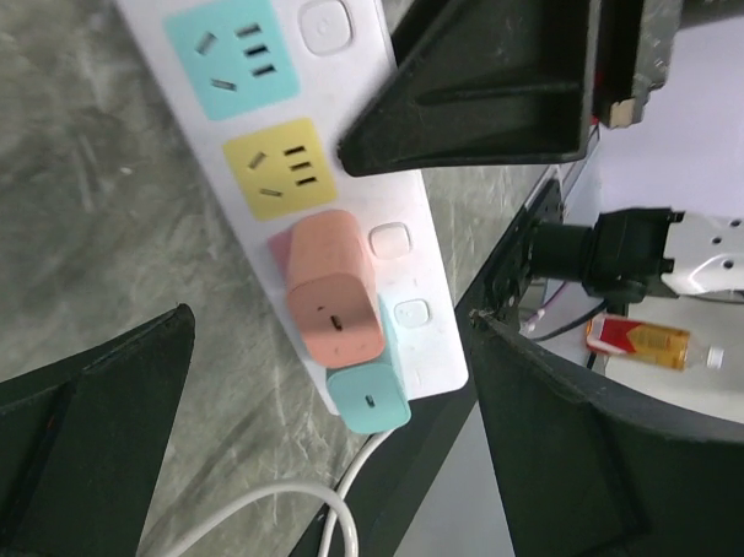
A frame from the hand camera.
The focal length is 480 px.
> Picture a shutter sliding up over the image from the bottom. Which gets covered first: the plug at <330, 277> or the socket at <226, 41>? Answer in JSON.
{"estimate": "the plug"}
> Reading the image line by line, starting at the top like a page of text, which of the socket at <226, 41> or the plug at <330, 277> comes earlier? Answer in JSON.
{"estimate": "the socket"}
